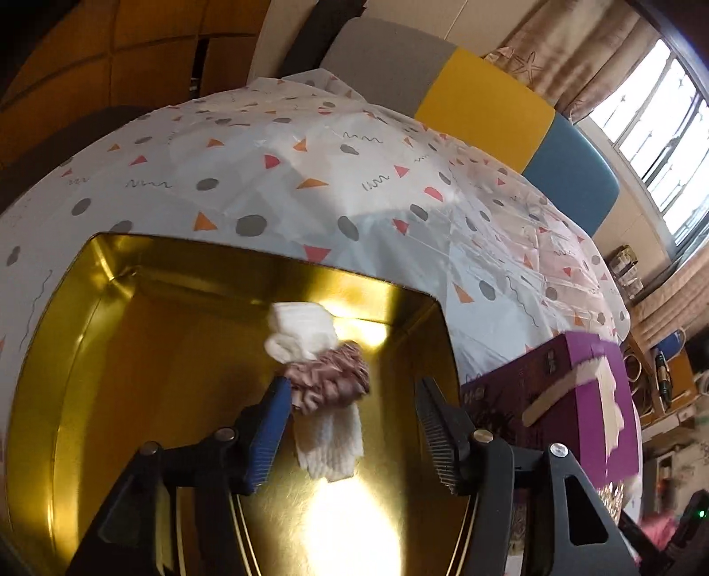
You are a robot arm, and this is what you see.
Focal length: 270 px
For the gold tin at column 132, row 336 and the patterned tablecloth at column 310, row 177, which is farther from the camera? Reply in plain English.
Between the gold tin at column 132, row 336 and the patterned tablecloth at column 310, row 177, the more distant from the lens is the patterned tablecloth.
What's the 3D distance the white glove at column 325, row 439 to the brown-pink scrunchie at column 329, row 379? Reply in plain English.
Measured point to point, the white glove at column 325, row 439 and the brown-pink scrunchie at column 329, row 379 are 1.5 inches apart.
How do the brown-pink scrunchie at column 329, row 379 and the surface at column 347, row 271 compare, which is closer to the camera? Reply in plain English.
From the camera's viewpoint, the closer of the brown-pink scrunchie at column 329, row 379 and the surface at column 347, row 271 is the brown-pink scrunchie at column 329, row 379.
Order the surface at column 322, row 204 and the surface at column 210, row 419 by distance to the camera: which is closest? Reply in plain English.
Of the surface at column 322, row 204 and the surface at column 210, row 419, the one in front from the camera's view is the surface at column 210, row 419.
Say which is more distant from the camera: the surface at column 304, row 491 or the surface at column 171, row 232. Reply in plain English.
Of the two, the surface at column 304, row 491 and the surface at column 171, row 232, the farther is the surface at column 171, row 232.
